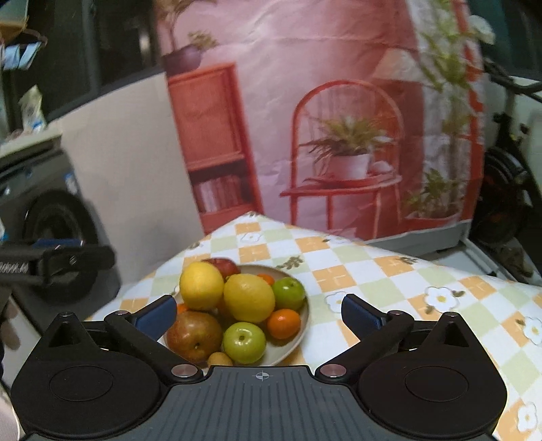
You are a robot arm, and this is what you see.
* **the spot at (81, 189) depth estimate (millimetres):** 1017
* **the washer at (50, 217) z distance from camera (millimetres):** 813
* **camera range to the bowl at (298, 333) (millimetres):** 276
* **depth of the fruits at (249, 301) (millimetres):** 269
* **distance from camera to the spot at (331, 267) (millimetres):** 398
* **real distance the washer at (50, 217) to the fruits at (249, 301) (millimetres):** 1057
